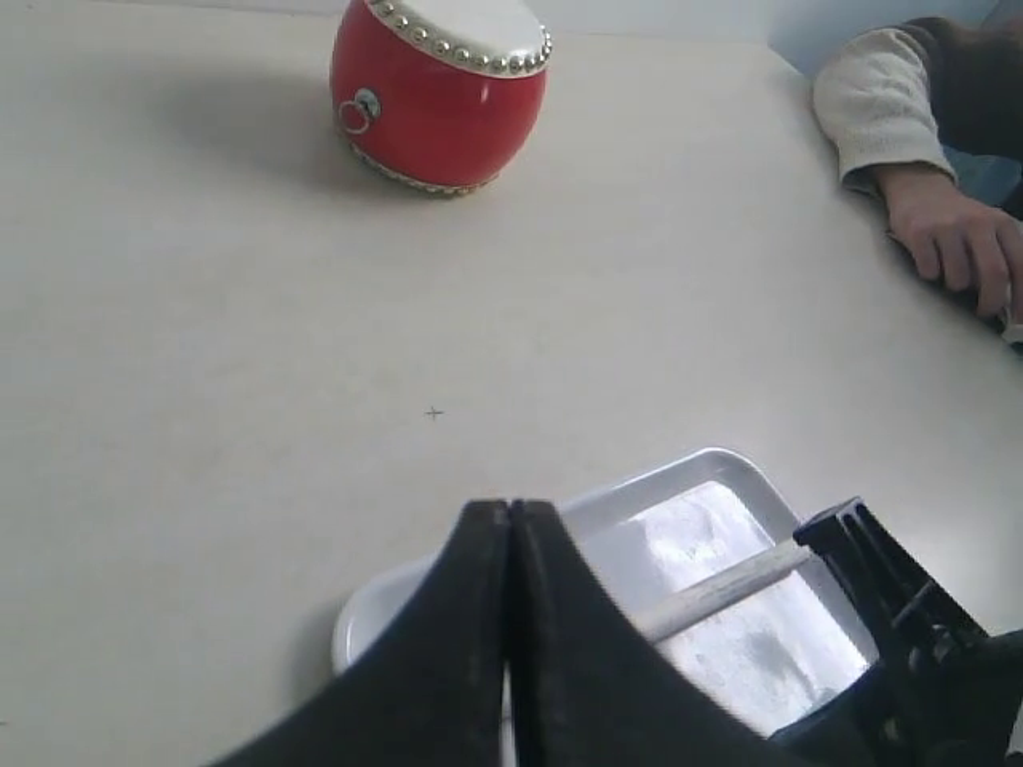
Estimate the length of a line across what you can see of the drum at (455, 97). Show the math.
True size ≈ 12.9 cm
Edge pixels: (333, 97), (542, 97)
Size in pixels = 542 - 333 = 209 px
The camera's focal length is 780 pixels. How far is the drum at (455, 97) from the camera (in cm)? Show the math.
Depth = focal length * true size / size in pixels = 780 * 12.9 / 209 = 48.1 cm
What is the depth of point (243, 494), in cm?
33.0
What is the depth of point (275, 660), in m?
0.291
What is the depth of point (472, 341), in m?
0.441
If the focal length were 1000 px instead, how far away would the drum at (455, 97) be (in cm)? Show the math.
Depth = focal length * true size / size in pixels = 1000 * 12.9 / 209 = 61.7 cm
